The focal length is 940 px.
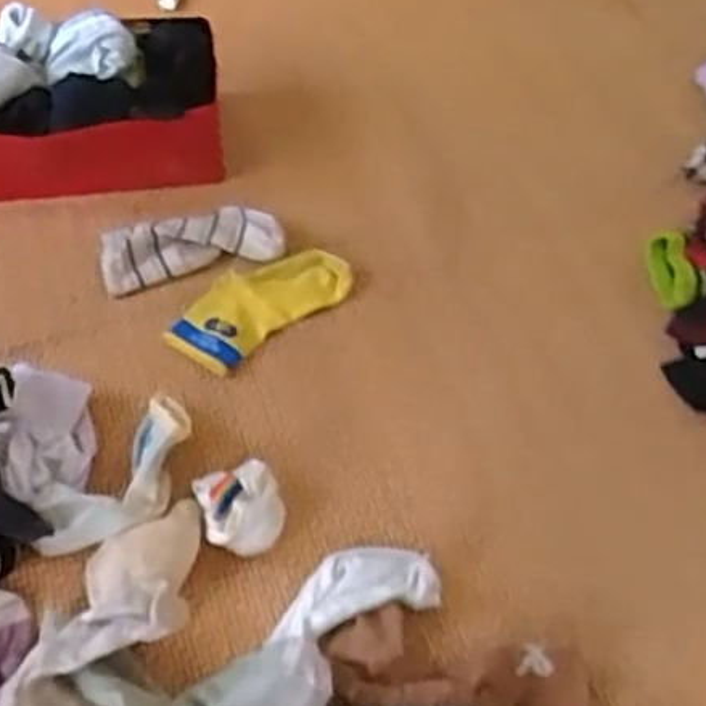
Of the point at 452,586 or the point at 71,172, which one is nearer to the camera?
the point at 452,586

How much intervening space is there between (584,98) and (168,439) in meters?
0.55

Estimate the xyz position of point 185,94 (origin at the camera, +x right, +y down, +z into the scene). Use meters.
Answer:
(-0.143, -0.221, 0.789)

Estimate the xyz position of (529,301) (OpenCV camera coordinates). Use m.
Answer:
(0.153, -0.045, 0.816)

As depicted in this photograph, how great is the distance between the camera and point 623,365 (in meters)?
0.77

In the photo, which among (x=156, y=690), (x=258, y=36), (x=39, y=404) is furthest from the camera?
(x=258, y=36)

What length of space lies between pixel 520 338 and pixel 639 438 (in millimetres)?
127

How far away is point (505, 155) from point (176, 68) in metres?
0.32

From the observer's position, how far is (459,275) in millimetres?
829

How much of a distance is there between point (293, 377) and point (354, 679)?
0.24 meters

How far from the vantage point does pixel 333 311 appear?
0.79 metres

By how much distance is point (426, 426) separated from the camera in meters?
0.74

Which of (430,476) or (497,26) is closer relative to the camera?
(430,476)

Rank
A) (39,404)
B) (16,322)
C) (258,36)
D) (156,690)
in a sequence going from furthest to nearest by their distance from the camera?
(258,36) → (16,322) → (39,404) → (156,690)

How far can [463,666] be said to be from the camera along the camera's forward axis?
2.050 feet

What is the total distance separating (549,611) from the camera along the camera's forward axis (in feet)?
2.20

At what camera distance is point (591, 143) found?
2.969 ft

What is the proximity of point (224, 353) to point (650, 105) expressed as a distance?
19.78 inches

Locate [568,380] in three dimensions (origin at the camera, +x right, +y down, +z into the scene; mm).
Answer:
(176, 22, 774)

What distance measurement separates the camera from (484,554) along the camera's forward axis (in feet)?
2.26

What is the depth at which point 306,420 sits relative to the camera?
2.422 ft

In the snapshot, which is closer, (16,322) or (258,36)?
(16,322)

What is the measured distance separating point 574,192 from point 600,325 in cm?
14.8
